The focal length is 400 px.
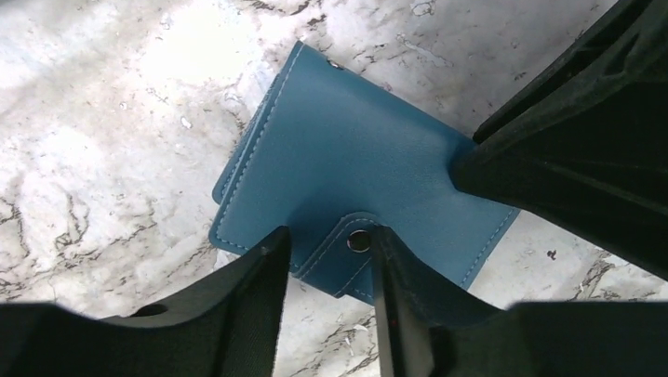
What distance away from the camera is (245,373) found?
0.085m

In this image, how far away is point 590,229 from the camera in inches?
4.59

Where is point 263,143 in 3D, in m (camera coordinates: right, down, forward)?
(-0.024, -0.015, 0.139)

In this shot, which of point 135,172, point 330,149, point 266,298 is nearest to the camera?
point 266,298

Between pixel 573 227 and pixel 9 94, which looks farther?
pixel 9 94

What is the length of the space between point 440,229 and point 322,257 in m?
0.047

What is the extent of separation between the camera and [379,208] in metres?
0.151

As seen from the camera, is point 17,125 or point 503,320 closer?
point 503,320

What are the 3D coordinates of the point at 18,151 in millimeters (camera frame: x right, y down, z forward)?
(-124, -15, 162)

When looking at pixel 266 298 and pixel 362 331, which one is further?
pixel 362 331

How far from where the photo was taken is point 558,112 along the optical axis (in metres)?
0.095

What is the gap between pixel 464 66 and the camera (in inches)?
5.94

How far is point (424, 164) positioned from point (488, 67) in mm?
46

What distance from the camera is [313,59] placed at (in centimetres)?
13.4

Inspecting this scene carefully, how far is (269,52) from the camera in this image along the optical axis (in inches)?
5.87

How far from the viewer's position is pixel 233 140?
16.1 centimetres

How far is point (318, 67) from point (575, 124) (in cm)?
7.8

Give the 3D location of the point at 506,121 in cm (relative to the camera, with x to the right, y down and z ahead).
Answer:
(6.0, -2.3, 13.8)

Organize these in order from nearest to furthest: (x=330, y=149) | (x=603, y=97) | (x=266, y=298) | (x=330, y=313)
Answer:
(x=603, y=97)
(x=266, y=298)
(x=330, y=149)
(x=330, y=313)

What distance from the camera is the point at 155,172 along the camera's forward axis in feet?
0.543

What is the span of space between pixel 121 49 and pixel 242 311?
11.6 centimetres

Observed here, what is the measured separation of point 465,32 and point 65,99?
0.153m

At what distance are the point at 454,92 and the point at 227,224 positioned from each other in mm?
99
